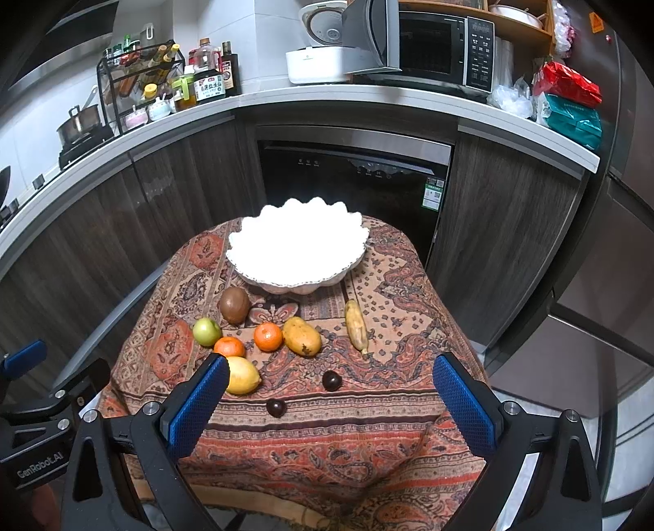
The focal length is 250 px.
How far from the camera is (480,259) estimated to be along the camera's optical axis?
0.598 metres

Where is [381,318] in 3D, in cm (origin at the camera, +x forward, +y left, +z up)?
(42.1, -8.7, -6.4)

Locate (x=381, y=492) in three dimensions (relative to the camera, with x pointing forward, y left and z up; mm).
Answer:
(221, -61, -256)

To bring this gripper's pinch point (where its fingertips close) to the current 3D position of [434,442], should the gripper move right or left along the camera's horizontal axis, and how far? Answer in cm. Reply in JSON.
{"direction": "right", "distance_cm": 12.4}

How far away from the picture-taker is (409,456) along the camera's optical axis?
0.254m

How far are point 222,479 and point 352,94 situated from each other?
76.7 centimetres

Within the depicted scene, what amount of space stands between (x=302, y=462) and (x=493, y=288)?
2.183 feet

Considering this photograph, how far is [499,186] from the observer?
450mm

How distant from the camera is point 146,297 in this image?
0.599m

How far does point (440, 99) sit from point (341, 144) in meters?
0.291

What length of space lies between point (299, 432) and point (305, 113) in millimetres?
713

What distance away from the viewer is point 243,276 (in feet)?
1.383

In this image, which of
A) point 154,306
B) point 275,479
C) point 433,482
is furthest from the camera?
point 154,306

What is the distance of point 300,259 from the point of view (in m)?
0.528

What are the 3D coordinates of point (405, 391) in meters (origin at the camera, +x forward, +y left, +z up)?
(0.323, -0.107, -0.158)

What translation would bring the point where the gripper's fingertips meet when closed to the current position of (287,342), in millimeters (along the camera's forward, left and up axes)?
(240, 65, -57)

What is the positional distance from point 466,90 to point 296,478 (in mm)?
948

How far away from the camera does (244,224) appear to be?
53.7cm

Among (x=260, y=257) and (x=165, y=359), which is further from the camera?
(x=260, y=257)

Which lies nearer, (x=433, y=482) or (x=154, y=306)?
(x=433, y=482)

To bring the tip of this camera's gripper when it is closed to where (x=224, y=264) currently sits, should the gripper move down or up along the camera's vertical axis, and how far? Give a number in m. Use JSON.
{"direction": "up", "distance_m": 0.074}

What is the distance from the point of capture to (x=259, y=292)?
1.565ft

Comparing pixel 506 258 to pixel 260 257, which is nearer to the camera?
pixel 260 257

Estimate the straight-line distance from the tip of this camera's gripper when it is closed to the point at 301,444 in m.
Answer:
0.232

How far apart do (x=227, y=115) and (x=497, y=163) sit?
0.756m

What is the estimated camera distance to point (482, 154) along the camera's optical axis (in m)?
0.427

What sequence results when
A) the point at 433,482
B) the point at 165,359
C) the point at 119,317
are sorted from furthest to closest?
the point at 119,317 > the point at 165,359 > the point at 433,482
